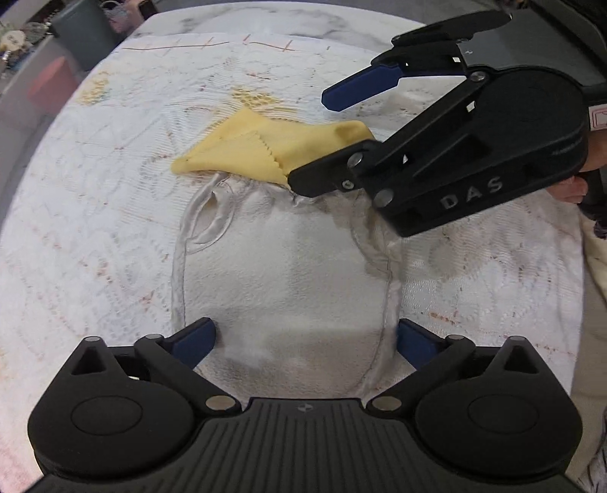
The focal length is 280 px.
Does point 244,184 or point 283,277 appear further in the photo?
point 244,184

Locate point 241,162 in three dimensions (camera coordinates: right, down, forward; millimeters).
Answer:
(-31, -45, 133)

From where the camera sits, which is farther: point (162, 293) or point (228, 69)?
point (228, 69)

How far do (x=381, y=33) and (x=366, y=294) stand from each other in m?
0.190

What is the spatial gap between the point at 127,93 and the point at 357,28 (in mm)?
176

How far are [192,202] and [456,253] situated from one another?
0.403ft

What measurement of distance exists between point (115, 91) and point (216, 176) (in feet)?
0.434

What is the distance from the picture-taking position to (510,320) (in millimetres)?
103

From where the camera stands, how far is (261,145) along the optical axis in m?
0.130

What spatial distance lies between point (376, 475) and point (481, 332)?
96 mm

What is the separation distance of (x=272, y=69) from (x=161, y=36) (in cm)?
14.0

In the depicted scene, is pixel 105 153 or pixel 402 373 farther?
pixel 105 153

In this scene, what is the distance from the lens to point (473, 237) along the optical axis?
114mm

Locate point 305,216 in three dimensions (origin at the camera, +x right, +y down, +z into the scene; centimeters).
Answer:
(0.1, -1.5, 11.9)

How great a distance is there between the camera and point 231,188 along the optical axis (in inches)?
5.28

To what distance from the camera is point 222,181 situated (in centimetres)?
13.8

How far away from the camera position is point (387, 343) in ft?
0.396

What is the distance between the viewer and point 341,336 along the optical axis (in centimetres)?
12.3

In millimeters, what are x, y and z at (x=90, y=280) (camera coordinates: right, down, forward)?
(-111, 14, 116)

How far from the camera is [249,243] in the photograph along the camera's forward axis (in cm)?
11.9

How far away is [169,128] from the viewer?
13.7 centimetres
